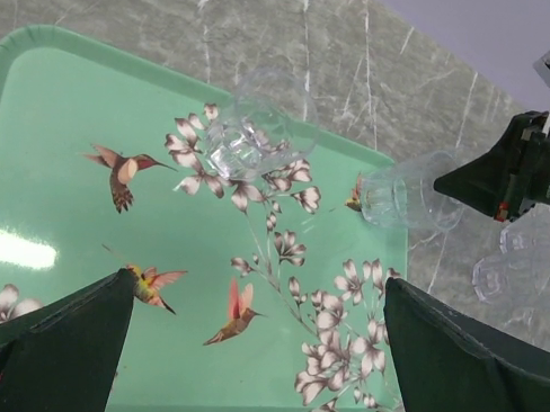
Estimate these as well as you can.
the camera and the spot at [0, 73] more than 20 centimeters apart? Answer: yes
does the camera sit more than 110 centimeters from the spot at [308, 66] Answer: no
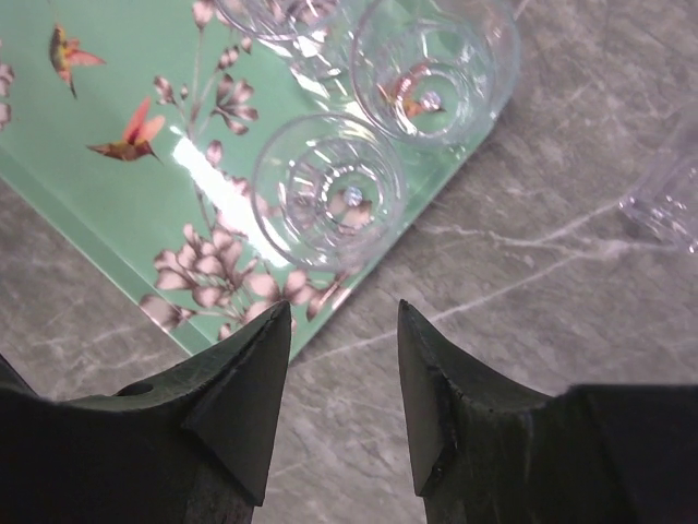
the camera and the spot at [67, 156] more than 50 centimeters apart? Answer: no
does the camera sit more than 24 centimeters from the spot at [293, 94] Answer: yes
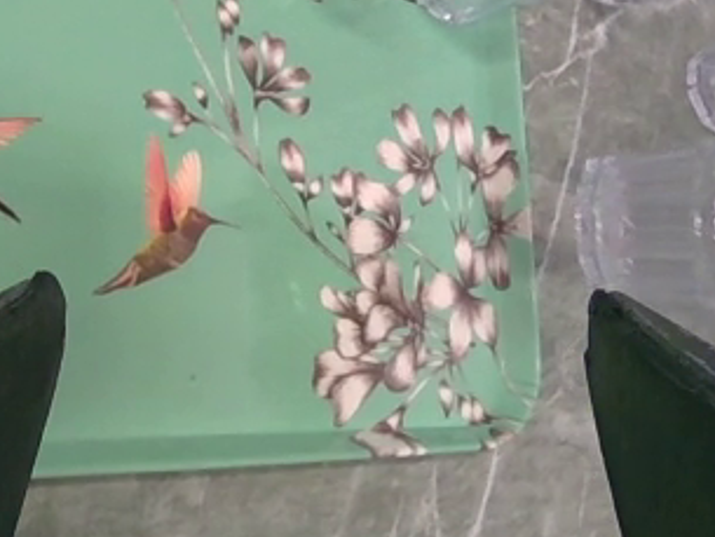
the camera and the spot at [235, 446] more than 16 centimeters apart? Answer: yes
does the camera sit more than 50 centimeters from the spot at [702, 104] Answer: yes
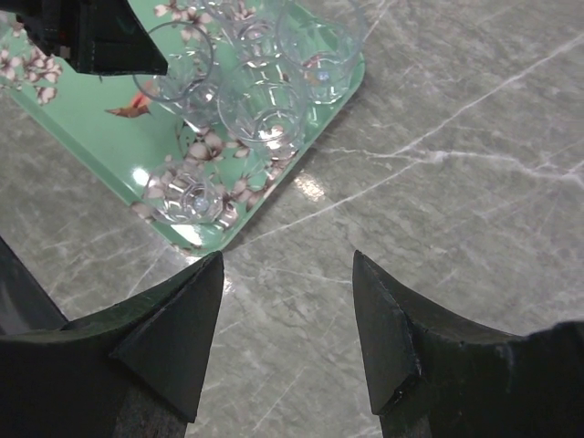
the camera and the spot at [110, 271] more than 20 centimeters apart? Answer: yes
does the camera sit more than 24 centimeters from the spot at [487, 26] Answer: yes
